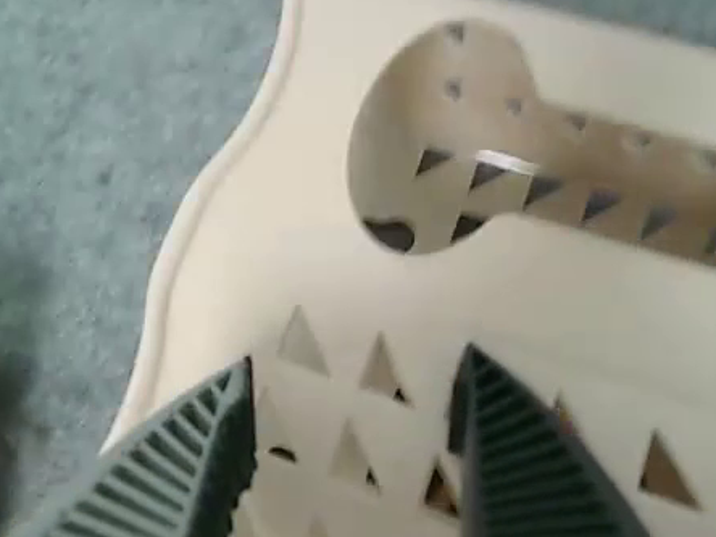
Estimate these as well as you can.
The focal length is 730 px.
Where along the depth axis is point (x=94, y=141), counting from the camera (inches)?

7.8 in

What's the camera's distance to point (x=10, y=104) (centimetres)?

20.0 cm

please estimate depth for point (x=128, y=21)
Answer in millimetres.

201 mm

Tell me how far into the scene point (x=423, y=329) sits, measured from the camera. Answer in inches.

6.1 in

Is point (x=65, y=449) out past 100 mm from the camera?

yes

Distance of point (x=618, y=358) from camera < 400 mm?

yes

